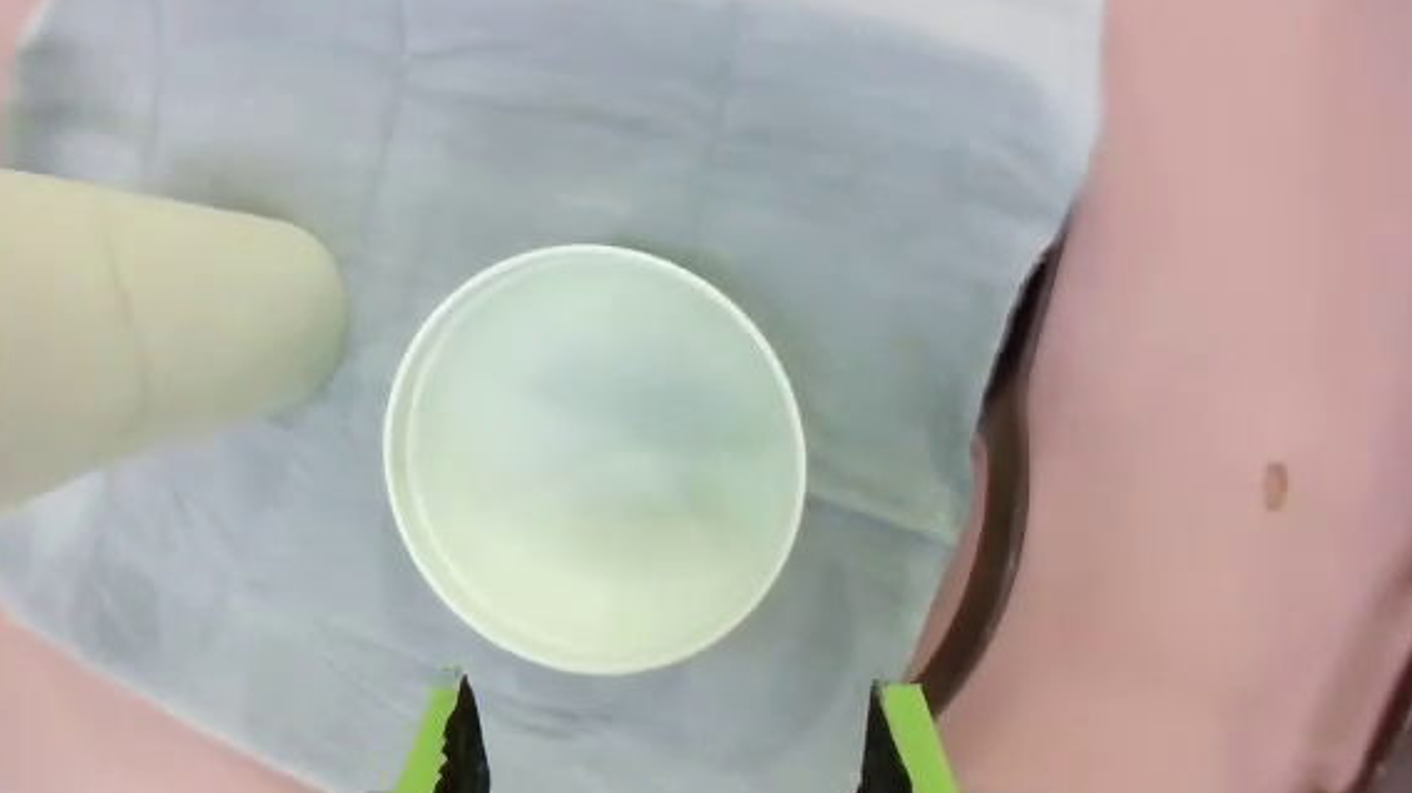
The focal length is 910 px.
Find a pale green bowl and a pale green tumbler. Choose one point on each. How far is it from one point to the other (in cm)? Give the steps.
Pale green bowl: pixel (597, 458), depth ≈ 27.0 cm
Pale green tumbler: pixel (80, 341), depth ≈ 16.5 cm
Offset in the image plane ≈ 10.8 cm
Depth offset = 27.0 − 16.5 = 10.5 cm
Straight-line distance = √(offset in the image plane² + depth offset²) = √(10.8² + 10.5²) = 15.1 cm
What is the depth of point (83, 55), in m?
0.28
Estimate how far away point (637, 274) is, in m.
0.23
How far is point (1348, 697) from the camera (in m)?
0.25
